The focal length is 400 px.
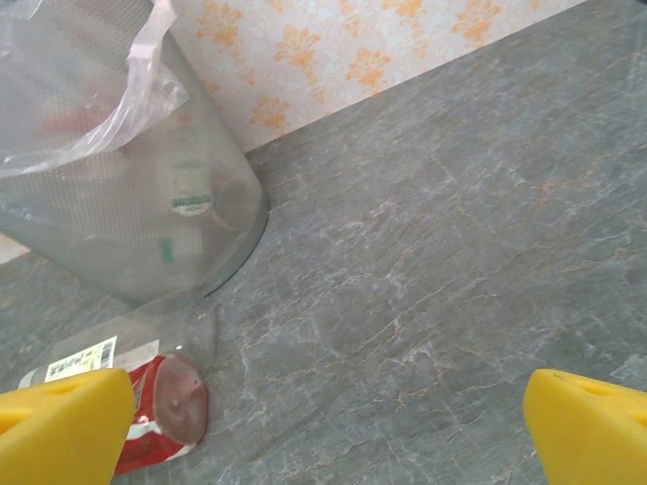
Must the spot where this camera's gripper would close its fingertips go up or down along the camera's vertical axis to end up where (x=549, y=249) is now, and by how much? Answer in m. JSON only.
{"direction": "up", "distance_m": 0.028}

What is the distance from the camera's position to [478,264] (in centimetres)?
31.3

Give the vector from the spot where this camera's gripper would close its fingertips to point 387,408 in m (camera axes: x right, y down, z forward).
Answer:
(0.041, 0.082, 0.177)

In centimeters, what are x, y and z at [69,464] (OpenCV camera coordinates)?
(-4.8, 4.1, 7.2)

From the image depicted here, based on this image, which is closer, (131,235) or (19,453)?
(19,453)

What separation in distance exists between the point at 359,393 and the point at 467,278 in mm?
121

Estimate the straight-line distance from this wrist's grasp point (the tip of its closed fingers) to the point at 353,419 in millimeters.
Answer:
205

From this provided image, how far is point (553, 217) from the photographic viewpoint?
0.313m

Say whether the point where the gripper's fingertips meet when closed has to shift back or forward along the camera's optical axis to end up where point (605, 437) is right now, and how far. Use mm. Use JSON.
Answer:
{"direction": "back", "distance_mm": 24}

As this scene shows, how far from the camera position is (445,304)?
30.3 cm

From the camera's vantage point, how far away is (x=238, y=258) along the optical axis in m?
0.418

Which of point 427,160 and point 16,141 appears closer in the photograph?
point 16,141

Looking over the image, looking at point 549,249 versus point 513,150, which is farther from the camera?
point 513,150

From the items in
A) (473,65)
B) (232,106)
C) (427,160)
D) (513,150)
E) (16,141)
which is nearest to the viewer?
(16,141)

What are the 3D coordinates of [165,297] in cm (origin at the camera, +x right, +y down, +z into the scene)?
(-16.4, 5.9, 39.8)

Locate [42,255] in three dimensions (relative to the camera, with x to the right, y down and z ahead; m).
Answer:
(-0.254, 0.014, 0.349)

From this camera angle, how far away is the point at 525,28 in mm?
493

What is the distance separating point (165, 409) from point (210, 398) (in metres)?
0.055

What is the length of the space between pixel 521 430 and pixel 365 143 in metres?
0.337

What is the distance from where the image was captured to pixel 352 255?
0.371m

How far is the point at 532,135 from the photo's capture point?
376 mm

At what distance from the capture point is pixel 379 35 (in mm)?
485

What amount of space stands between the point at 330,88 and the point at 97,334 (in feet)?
1.301

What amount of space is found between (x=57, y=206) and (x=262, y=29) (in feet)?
1.009

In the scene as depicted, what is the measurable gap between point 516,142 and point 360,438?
30.0cm

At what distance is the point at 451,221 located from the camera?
1.147 feet

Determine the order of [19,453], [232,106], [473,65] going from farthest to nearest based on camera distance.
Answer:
[232,106] → [473,65] → [19,453]
